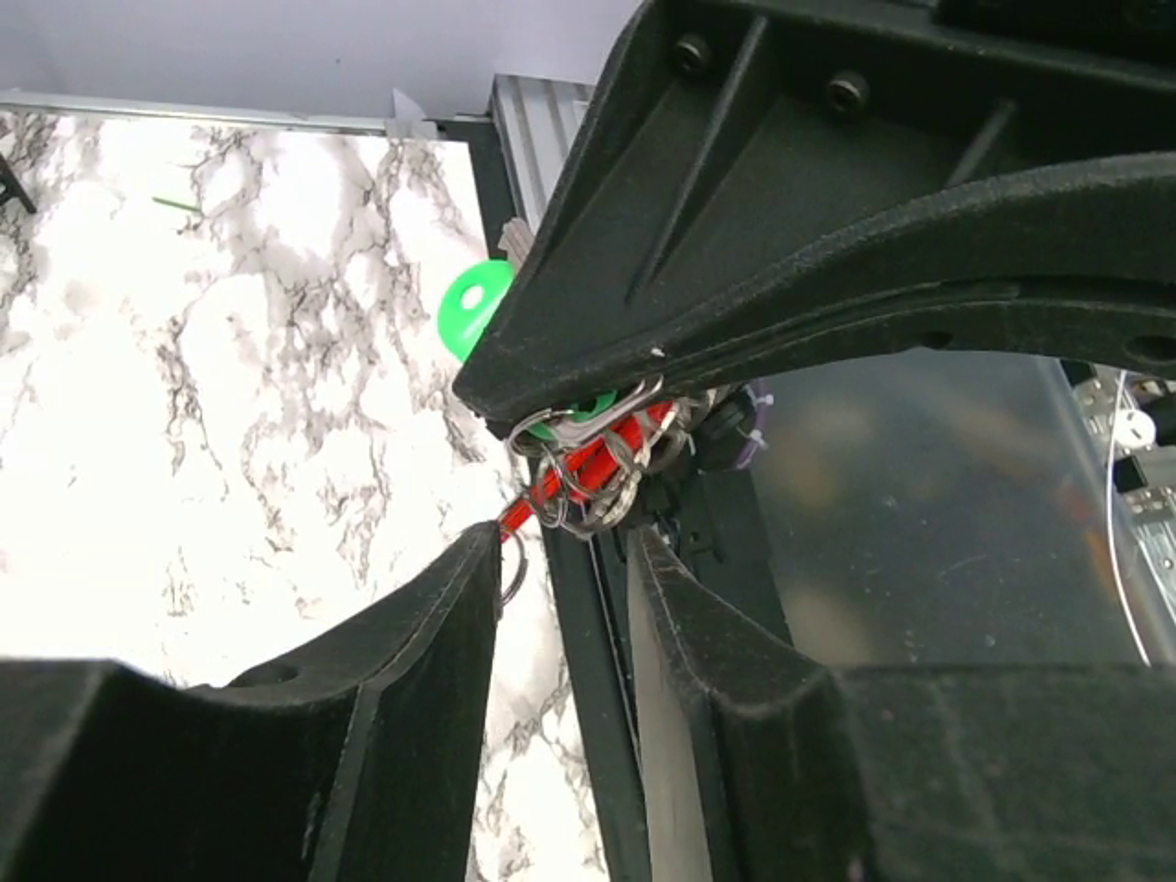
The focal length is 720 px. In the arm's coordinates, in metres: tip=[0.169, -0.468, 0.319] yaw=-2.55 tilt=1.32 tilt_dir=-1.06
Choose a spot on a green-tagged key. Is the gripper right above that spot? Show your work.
Green-tagged key: pixel (471, 302)
Where the gripper would land: (427, 694)
Gap right in the image: about -0.025 m (as if seen from straight overhead; perspective puts the point's pixel right of the landing spot)
Gap up in the image: about 0.042 m
Image right, in the arm's axes = (cos(yaw), sin(yaw)) = (cos(-2.55), sin(-2.55)) = (-0.830, -0.558)
Image up, in the arm's axes = (-sin(yaw), cos(yaw)) = (0.558, -0.830)
Move = gap right * image right + gap up * image up = -0.025 * (-0.830, -0.558) + 0.042 * (0.558, -0.830) = (0.044, -0.021) m
New position = tip + move = (0.169, -0.468) + (0.044, -0.021) = (0.213, -0.489) m
Distance to move = sqrt(0.044^2 + (-0.021)^2) = 0.049 m
Lined up (within 0.02 m)? 0.049 >= 0.02, so no
